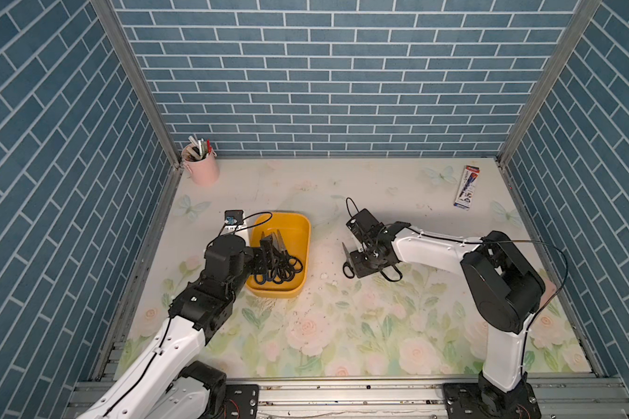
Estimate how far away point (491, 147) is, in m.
1.252
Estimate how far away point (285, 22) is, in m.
0.899
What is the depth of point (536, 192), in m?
1.097
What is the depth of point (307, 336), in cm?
84.7
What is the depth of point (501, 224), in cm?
106.8
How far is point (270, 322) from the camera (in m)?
0.870
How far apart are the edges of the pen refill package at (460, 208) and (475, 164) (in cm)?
19.1
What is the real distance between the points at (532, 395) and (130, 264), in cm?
108.0
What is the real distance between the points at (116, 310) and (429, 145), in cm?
109.4
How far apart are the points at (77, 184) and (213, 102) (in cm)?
45.7
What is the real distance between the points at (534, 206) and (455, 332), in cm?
52.5
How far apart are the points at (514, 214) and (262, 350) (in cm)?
85.3
